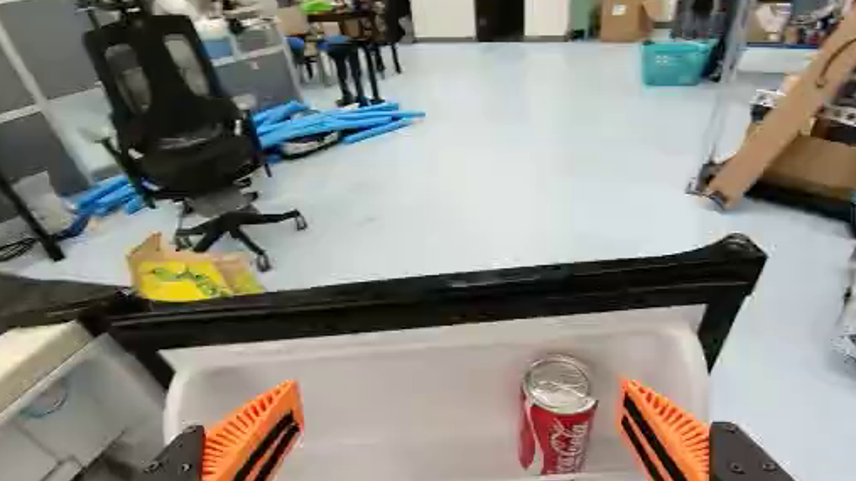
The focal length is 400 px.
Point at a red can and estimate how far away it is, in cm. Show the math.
Pixel: (558, 390)
Endpoints: (524, 414), (593, 417)
Apparent span = √((593 - 524)² + (417 - 414)²) = 69 px
True span ≈ 4.8 cm
Distance from the camera = focal length × true span / apparent span = 400 × 4.8 / 69 = 27.8 cm
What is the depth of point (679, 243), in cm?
166.9
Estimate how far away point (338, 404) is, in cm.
33.0
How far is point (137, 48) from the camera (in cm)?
131.1
